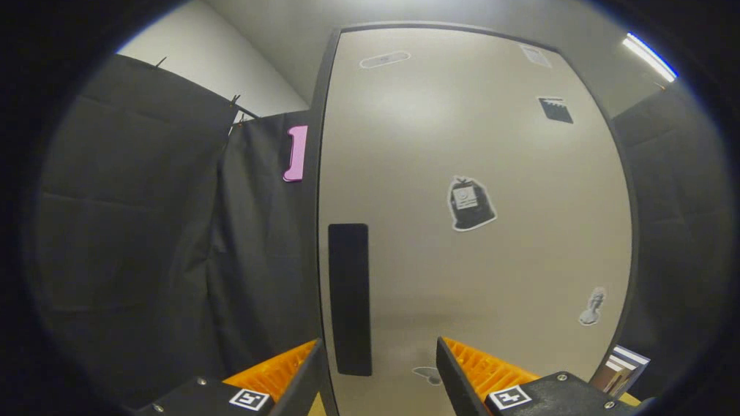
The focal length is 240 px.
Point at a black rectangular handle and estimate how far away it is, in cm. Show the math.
Position in the image: (349, 290)
Endpoints: (329, 300), (369, 299)
Size in the image = sqrt((369 - 329)^2 + (300 - 299)^2) = 40 px
Real size ≈ 3.2 cm
Depth = focal length * real size / size in the image = 240 * 3.2 / 40 = 19.2 cm
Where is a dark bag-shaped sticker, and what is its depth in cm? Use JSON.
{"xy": [470, 205], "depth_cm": 18.2}
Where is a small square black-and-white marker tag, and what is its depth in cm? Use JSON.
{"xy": [512, 396], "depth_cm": 6.4}
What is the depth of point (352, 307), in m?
0.180
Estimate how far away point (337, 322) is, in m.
0.179
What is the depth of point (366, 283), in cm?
18.1
